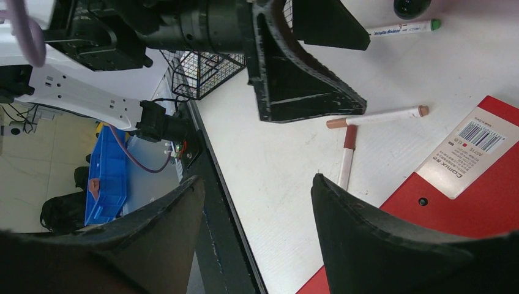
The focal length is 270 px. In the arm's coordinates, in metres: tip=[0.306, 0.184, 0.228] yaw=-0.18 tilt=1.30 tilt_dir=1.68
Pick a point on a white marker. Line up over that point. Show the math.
White marker: at (417, 111)
Spot straight below the gripper: (389, 203)
Offset right in the picture ≈ 0.040 m
Offset up in the picture ≈ 0.096 m
Picture right, in the arm's axes = (cos(yaw), sin(yaw)) = (cos(-0.18), sin(-0.18)) = (0.984, -0.179)
Picture up, in the arm's axes = (-sin(yaw), cos(yaw)) = (0.179, 0.984)
Move = offset right × picture right + offset up × picture up = 0.040 × (0.984, -0.179) + 0.096 × (0.179, 0.984) = (0.057, 0.087) m
New position = tip + move = (0.306, 0.184) + (0.057, 0.087) = (0.363, 0.271) m
Length of the move = √(0.057² + 0.087²) = 0.104 m
Lined up before moving (within 0.02 m)? 0.104 ≥ 0.02, so no
